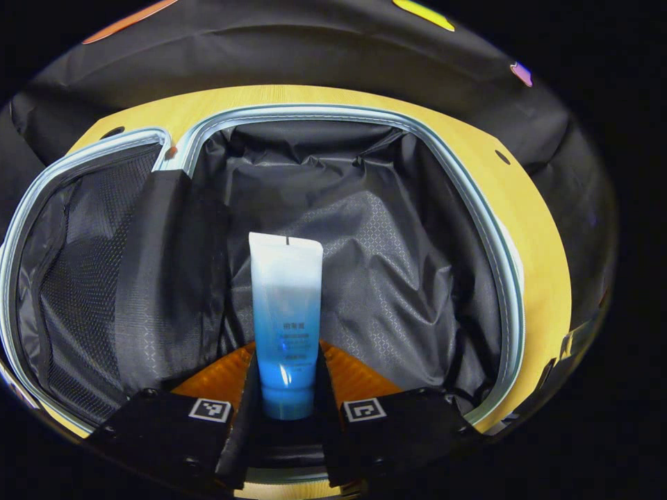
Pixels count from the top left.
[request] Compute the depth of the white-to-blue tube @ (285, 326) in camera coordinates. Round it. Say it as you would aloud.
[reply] Four inches.
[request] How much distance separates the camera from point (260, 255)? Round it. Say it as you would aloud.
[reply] Four inches.
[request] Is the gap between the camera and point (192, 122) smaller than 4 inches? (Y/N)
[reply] N.
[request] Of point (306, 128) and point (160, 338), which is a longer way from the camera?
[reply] Point (306, 128).
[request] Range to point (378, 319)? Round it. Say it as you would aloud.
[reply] Six inches.
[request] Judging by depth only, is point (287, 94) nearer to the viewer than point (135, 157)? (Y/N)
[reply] N.
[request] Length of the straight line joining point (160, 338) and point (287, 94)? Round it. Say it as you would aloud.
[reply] Sixteen inches.
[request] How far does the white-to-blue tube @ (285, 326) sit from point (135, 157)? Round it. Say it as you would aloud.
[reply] Eight inches.
